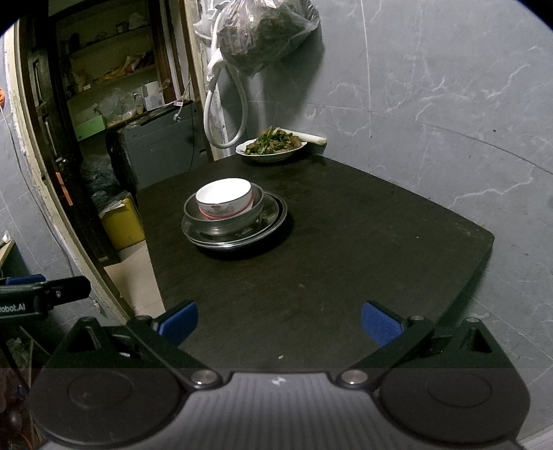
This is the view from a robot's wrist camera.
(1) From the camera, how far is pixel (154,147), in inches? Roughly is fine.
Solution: 44 inches
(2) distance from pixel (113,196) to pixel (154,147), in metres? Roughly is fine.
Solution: 0.70 metres
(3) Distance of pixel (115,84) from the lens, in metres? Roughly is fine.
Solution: 1.42 metres
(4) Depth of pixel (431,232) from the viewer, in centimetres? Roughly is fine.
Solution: 35 centimetres
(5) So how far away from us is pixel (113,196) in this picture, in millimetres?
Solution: 1516 millimetres
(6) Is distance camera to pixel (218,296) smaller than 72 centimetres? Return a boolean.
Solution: true
